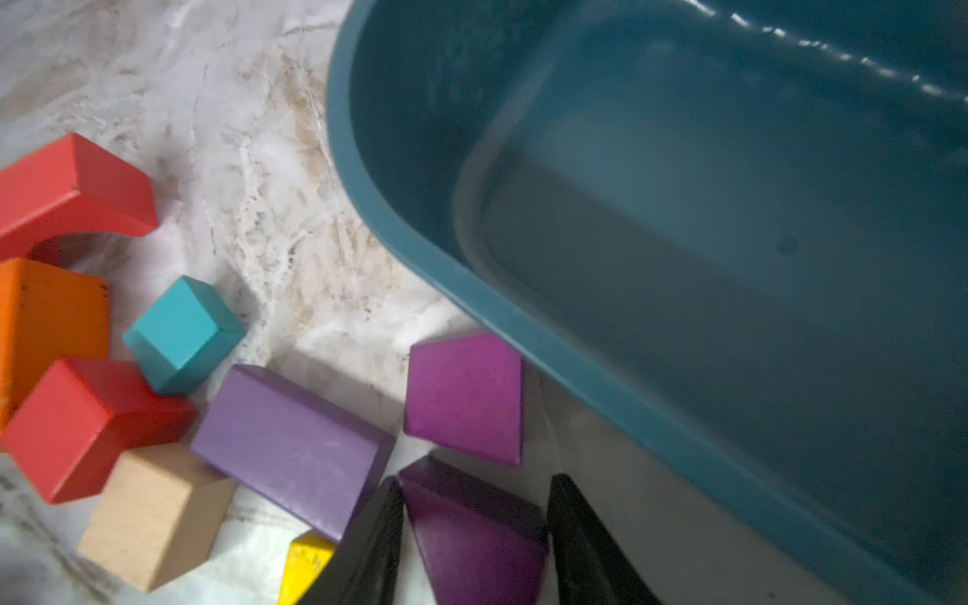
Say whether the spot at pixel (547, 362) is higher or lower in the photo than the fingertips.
The spot at pixel (547, 362) is higher in the photo.

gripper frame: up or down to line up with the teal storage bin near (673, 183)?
Move up.

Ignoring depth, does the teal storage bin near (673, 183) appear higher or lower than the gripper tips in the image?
In the image, the teal storage bin near (673, 183) appears higher than the gripper tips.

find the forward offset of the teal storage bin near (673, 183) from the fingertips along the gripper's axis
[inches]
Something like 2.5 in.

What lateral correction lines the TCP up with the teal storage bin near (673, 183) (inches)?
Should be 2.7 in right.

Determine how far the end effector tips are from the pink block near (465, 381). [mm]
30 mm from the fingertips.

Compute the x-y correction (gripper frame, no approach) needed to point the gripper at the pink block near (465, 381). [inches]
Go 0.2 in left and 1.0 in up.

